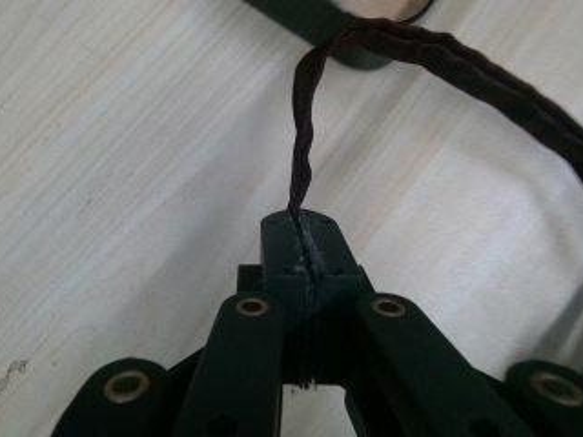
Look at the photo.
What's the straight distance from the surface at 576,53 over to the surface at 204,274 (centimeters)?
18.0cm

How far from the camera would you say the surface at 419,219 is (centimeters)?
16.0cm

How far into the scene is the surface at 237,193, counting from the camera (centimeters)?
15.7cm

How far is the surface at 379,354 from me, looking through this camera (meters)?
0.066m

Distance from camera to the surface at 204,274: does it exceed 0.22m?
no

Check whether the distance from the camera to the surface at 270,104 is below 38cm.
yes

